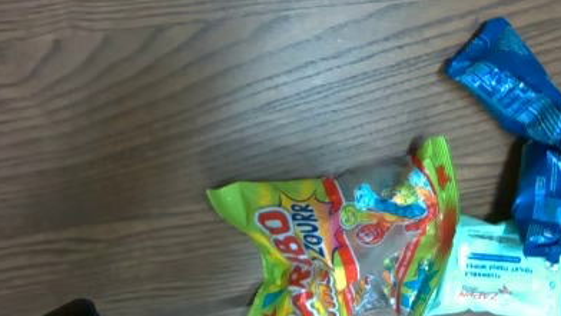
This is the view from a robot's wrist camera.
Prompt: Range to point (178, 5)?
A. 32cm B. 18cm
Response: A.

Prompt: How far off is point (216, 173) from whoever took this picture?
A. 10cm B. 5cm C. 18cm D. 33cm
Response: D.

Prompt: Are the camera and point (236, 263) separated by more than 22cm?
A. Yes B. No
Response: A.

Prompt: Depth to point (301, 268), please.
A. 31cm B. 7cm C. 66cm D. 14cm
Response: A.

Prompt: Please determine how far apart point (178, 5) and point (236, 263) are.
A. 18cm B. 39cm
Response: A.

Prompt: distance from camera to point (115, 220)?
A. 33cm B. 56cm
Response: A.

